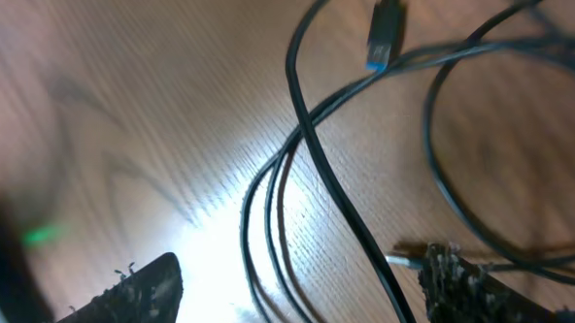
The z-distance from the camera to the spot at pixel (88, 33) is 10.7 inches.
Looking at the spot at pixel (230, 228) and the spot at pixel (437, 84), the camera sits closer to the spot at pixel (437, 84).
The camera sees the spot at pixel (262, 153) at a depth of 9.0 inches.
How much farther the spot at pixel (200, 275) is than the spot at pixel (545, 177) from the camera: 3.0 inches.
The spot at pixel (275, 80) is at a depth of 8.7 inches.
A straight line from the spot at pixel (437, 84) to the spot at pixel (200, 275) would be 8.7 inches long.
